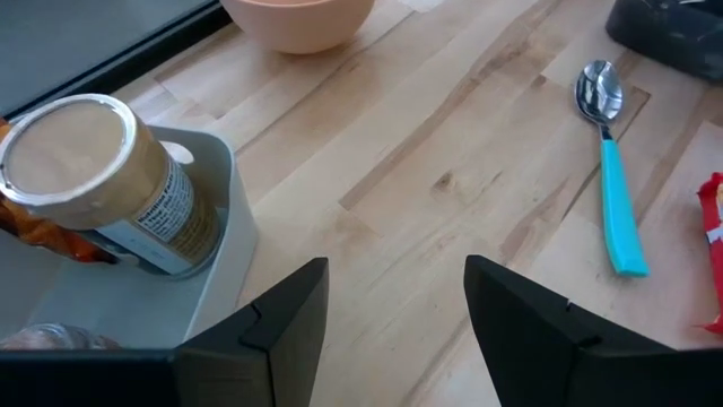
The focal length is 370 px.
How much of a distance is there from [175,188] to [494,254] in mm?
201

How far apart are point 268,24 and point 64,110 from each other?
0.165 metres

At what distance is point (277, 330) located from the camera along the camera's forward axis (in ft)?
0.212

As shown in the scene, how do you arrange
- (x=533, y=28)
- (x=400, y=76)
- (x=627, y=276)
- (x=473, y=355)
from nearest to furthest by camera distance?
(x=473, y=355) → (x=627, y=276) → (x=400, y=76) → (x=533, y=28)

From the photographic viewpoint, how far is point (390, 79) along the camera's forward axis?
0.332 m

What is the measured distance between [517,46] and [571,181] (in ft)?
0.509

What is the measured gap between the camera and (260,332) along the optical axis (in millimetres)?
63

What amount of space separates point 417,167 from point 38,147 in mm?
223

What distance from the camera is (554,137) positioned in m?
0.299

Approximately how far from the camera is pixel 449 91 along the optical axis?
0.325 m

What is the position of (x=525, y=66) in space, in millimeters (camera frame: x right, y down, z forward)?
(151, -131, 340)

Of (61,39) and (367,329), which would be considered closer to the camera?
(367,329)

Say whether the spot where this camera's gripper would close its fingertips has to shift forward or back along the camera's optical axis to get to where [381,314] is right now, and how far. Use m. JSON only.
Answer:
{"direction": "forward", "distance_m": 0.122}

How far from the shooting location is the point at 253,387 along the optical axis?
5.4cm

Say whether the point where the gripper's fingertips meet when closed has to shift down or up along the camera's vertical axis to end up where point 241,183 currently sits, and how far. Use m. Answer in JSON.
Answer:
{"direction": "up", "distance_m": 0.032}

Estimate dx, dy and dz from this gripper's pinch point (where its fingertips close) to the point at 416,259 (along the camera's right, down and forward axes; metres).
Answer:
(0.025, 0.017, 0.139)

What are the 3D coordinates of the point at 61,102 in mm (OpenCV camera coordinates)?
(-138, -48, 165)

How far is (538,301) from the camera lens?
2.95 inches

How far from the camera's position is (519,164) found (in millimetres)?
287

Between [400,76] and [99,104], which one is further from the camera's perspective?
[400,76]

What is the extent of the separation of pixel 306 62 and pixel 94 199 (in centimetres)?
24.3

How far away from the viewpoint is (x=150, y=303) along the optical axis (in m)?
0.230

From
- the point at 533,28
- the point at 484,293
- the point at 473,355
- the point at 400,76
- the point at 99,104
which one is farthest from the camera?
the point at 533,28

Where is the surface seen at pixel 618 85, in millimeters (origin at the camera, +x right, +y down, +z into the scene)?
(214, -102, 305)

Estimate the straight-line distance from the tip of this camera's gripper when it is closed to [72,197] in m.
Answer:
0.130

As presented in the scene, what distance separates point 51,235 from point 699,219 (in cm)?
41.2

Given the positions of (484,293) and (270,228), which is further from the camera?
(270,228)
